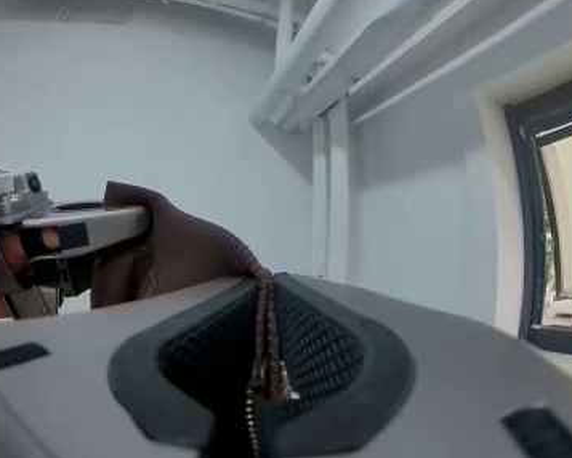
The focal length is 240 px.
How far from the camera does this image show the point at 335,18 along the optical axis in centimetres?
56.2

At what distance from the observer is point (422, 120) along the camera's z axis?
0.901 meters

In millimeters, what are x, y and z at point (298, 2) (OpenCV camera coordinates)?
(142, -1783, 1400)

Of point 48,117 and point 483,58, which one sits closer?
point 483,58

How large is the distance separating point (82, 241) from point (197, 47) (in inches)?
69.90

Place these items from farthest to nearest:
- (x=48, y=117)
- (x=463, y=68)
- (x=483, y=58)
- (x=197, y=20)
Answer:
(x=197, y=20)
(x=48, y=117)
(x=463, y=68)
(x=483, y=58)

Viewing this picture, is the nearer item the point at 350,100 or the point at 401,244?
the point at 401,244

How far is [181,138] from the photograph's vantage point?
1318 millimetres

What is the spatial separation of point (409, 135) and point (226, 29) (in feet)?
5.057

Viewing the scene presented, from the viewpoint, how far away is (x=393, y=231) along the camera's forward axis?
1119mm

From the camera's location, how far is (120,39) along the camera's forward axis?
3.606ft

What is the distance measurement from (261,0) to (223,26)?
40.4 centimetres

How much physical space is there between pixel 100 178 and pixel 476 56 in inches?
73.87

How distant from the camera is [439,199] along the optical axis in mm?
871

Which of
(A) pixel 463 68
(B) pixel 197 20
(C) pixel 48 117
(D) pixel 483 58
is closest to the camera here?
(D) pixel 483 58

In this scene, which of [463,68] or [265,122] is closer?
[463,68]

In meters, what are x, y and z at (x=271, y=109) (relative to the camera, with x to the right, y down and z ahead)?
(-0.077, -0.674, 1.265)

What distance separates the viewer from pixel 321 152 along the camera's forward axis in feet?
4.214

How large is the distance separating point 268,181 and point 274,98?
556 millimetres

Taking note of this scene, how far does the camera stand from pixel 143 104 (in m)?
1.210

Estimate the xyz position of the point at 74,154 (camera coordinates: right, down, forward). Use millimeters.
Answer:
(-1228, -357, 1074)

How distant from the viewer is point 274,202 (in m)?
1.561

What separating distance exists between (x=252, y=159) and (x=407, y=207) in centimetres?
95.6
